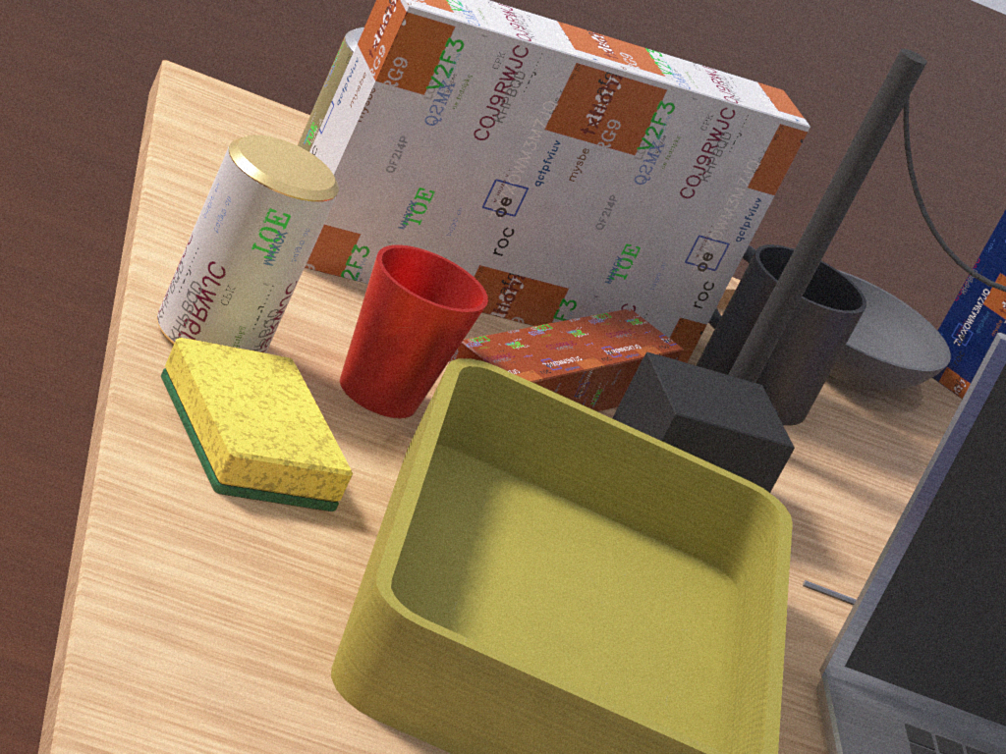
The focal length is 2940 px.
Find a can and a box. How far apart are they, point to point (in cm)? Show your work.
Can: pixel (249, 244), depth: about 162.8 cm
Box: pixel (549, 164), depth: about 183.5 cm
Offset across the image: about 18.0 cm
Depth offset = 183.5 - 162.8 = 20.7 cm
Straight-line distance = sqrt(offset across the image^2 + depth offset^2) = sqrt(18.0^2 + 20.7^2) = 27.4 cm
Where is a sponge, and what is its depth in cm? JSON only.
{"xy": [255, 425], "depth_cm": 157.1}
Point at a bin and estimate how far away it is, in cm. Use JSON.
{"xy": [567, 586], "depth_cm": 161.5}
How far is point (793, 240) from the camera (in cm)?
470.9
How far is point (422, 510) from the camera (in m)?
1.621
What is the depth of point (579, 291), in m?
1.893
